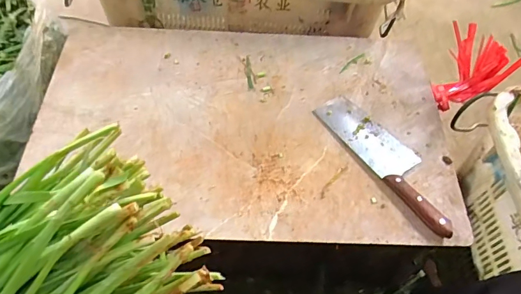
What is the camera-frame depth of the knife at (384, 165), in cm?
64.9
